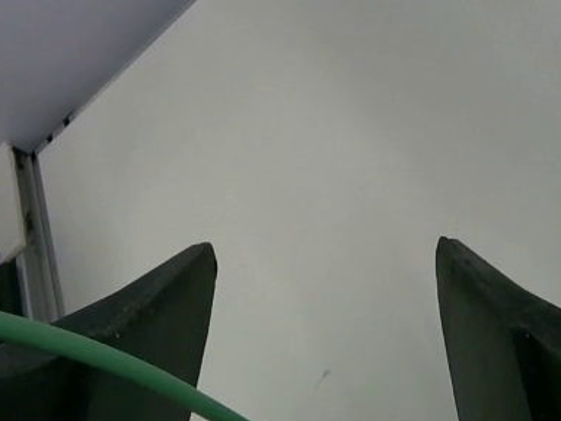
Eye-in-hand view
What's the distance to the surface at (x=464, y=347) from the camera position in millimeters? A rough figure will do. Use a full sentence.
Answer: The camera's distance to the surface at (x=464, y=347) comes out to 115 millimetres.
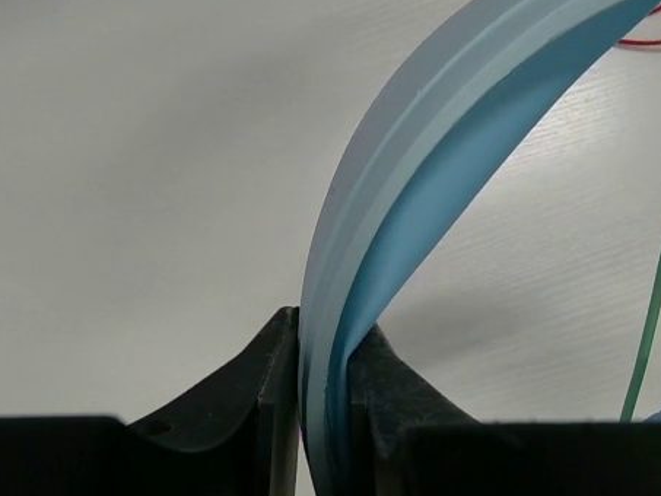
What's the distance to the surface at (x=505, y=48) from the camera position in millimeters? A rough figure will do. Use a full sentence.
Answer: The camera's distance to the surface at (x=505, y=48) comes out to 93 millimetres.
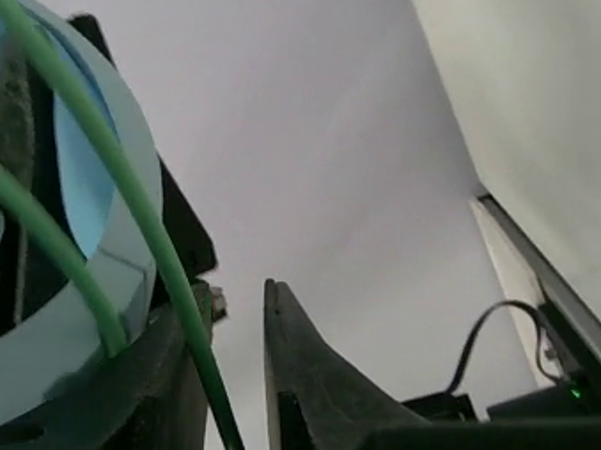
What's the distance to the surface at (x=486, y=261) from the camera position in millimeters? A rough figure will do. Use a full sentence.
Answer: The camera's distance to the surface at (x=486, y=261) comes out to 678 millimetres.
